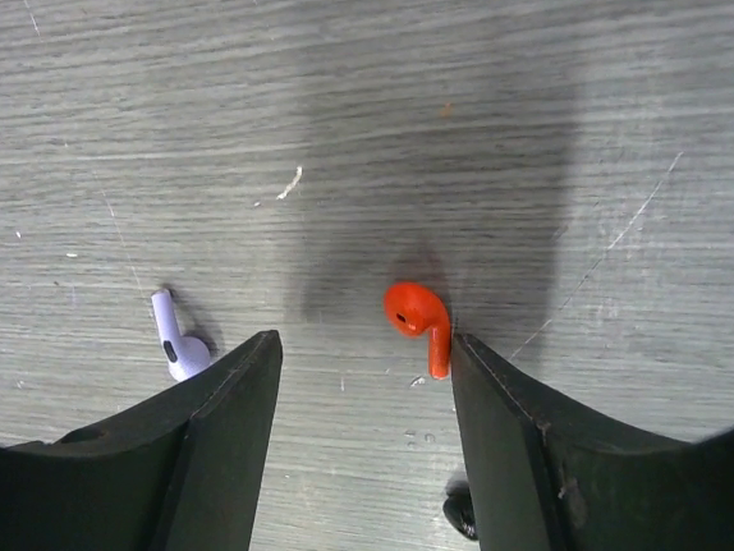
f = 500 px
Query: Depth estimate for the spot at (518, 414), please.
Result: ~3.3 inches
Query: please estimate depth for the spot at (266, 321)
Result: ~6.5 inches
Query: How far does the camera sit from the spot at (331, 340)?
Result: ~6.3 inches
Query: depth check: the spot at (13, 18) beyond the spot at (487, 108)? True or false?
Result: True
Query: Which one is more distant from the lens: the spot at (417, 418) or the spot at (330, 22)?
Result: The spot at (417, 418)
Query: For the log: distance between the spot at (13, 18) and the spot at (417, 418)?
Result: ~6.7 inches
